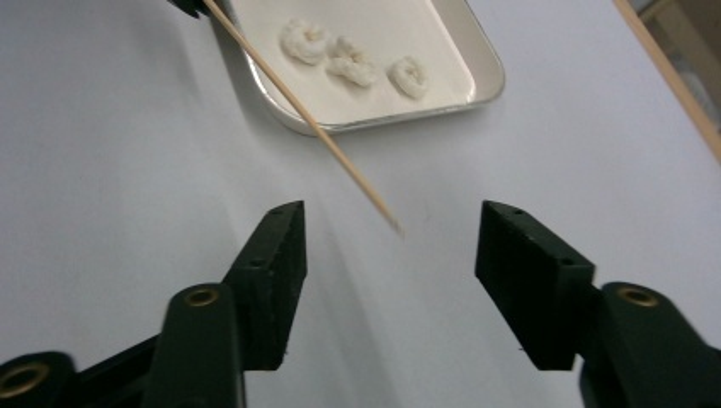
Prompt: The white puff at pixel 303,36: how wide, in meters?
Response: 0.024 metres.

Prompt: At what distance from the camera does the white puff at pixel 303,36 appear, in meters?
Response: 0.182 metres.

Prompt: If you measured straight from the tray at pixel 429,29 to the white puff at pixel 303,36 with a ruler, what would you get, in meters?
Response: 0.095 metres.

